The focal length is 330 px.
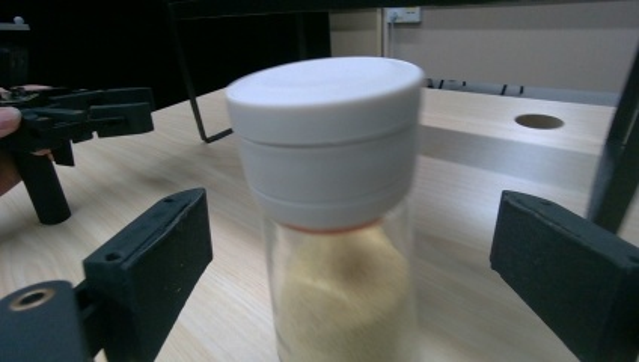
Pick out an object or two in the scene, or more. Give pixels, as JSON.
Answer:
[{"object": "white-lidded jar", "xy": [332, 196]}]

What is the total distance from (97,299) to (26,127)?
270 millimetres

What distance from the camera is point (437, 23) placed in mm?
1251

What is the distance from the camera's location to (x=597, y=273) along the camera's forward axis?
2.51 inches

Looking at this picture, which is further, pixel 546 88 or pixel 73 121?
pixel 546 88

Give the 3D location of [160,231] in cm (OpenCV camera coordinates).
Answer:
(-3.5, 1.1, 7.2)

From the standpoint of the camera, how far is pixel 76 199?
0.316 metres

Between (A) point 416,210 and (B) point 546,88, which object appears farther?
(B) point 546,88

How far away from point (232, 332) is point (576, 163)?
38.1 centimetres

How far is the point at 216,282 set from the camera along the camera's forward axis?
8.67 inches

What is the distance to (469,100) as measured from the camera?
0.545 metres

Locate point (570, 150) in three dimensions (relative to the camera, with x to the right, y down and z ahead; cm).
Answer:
(29.2, -3.7, 37.6)

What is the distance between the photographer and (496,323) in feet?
0.668

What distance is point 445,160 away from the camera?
383 mm

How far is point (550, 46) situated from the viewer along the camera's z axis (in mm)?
1045

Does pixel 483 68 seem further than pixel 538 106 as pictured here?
Yes

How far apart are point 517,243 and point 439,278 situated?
0.166m

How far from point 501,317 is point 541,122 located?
351 mm
